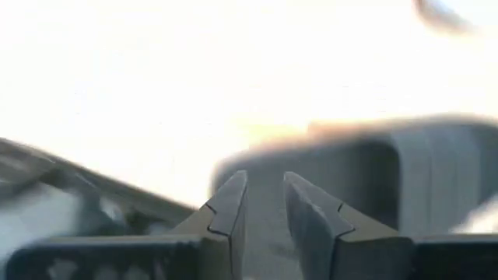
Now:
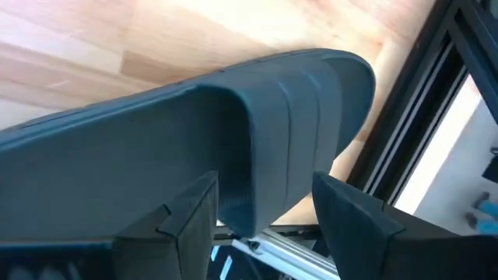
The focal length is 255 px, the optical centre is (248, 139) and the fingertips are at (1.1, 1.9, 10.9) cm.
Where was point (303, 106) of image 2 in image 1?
[443, 160]
